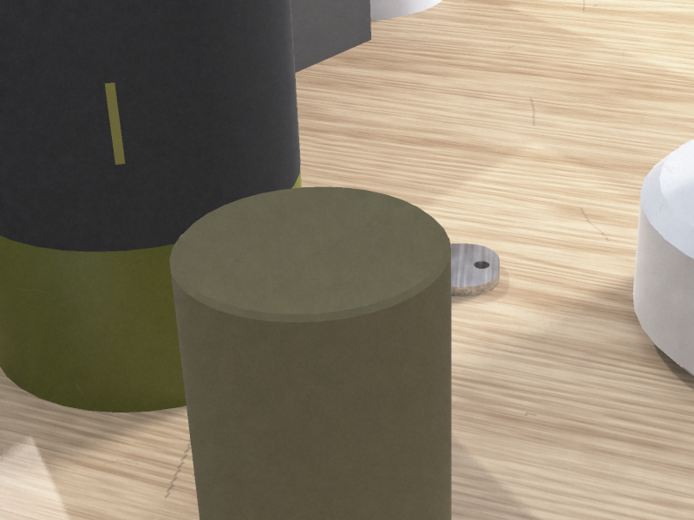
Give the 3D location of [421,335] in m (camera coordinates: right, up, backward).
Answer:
(0.009, -0.010, -0.170)

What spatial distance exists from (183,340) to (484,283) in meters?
0.166

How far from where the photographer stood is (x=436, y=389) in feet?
0.582

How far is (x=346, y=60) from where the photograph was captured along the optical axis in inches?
19.03

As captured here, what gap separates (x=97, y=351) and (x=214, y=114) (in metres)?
0.058

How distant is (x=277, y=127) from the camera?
11.21 inches

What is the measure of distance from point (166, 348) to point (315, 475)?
0.393 ft

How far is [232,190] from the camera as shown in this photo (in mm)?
278

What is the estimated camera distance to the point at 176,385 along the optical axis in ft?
0.957

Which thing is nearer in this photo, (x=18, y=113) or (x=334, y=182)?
(x=18, y=113)

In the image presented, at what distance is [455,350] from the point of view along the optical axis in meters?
0.310

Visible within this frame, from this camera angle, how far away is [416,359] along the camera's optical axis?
0.171 metres

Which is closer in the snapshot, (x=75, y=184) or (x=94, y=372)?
(x=75, y=184)

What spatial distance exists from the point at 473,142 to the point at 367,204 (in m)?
0.232

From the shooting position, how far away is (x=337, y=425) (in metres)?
0.169

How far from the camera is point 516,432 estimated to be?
281 mm

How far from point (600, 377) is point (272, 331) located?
0.152m

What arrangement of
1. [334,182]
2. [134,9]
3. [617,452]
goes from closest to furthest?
[134,9] < [617,452] < [334,182]

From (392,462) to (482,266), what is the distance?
17.2 centimetres

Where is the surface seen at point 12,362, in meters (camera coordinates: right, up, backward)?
(-0.075, -0.023, -0.302)

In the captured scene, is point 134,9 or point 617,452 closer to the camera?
point 134,9

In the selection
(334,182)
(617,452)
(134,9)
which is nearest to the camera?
(134,9)

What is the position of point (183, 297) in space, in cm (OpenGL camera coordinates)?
(-2.1, -0.5, -17.0)
